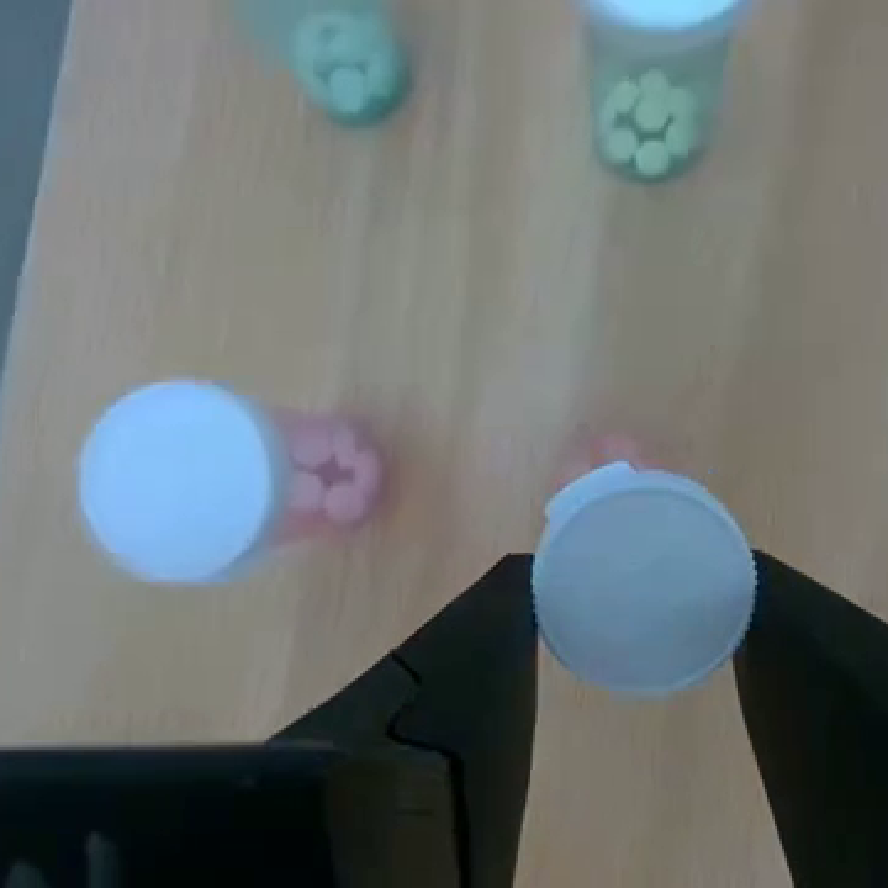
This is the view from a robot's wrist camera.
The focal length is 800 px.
(1) Distance, the shelf at (874,321) to the pink bottle at (642,575)? (Unit: inches) Number only.
Solution: 3.6
(2) Looking at the picture, what's the actual width of the pink bottle at (642,575)? (Unit: inches) Number only.
Solution: 1.0
(3) please estimate depth for the shelf at (874,321)
(Unit: inches) Number only.
Solution: 6.1
